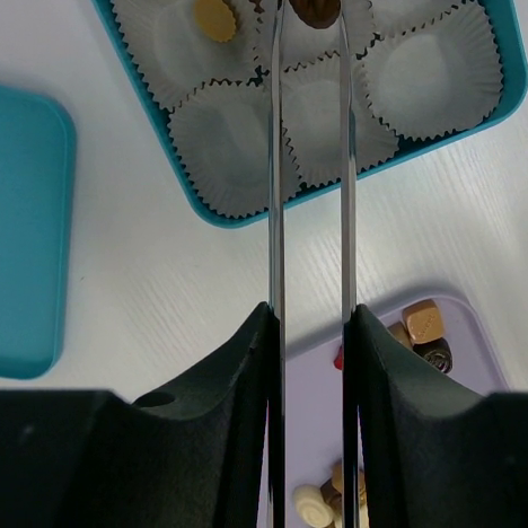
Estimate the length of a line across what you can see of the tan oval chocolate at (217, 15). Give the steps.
Real size ≈ 2.0 cm
Opposite edges: (201, 30), (228, 6)
Apparent size = √((228 - 201)² + (30 - 6)²) = 36 px
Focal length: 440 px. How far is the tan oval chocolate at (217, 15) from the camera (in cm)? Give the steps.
Depth = focal length × real size / apparent size = 440 × 2.0 / 36 = 24.4 cm
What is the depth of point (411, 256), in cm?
30.0
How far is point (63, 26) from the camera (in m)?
0.246
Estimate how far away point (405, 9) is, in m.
0.240
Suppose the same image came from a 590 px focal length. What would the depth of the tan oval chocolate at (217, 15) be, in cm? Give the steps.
Depth = focal length × real size / apparent size = 590 × 2.0 / 36 = 32.8 cm
